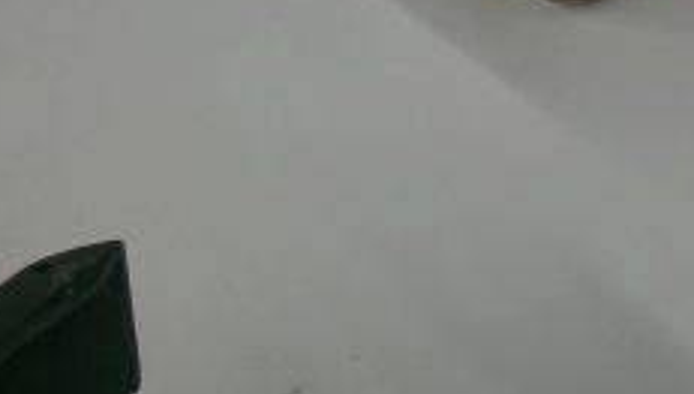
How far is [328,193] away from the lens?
21.6cm

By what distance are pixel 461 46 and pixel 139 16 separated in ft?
0.439

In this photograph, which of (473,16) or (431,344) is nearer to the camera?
(431,344)

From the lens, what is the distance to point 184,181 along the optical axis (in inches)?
8.79

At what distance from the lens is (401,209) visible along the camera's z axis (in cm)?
20.9

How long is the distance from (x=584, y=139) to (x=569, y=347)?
79 mm

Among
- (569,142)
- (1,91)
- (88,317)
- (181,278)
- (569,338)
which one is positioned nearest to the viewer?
(88,317)

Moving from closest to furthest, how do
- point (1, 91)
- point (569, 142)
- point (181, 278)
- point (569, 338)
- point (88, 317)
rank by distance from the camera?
1. point (88, 317)
2. point (569, 338)
3. point (181, 278)
4. point (569, 142)
5. point (1, 91)

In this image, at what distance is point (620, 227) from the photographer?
19.9cm

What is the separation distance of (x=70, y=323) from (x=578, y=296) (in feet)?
0.495

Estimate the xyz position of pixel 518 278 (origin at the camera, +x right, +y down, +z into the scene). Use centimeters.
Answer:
(5.1, 2.4, 19.1)

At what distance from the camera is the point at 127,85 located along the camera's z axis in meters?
0.255

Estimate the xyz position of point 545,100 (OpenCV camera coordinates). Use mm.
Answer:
(72, -35, 234)

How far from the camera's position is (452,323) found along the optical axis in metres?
0.183

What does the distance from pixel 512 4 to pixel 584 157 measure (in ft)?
0.280

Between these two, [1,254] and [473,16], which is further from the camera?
[473,16]

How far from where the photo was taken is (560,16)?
26.3 centimetres

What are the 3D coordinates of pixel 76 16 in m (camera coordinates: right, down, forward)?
(-0.112, -0.075, 0.284)

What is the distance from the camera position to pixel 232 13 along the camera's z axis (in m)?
0.278

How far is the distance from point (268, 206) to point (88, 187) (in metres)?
0.062

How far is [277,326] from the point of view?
0.616 ft
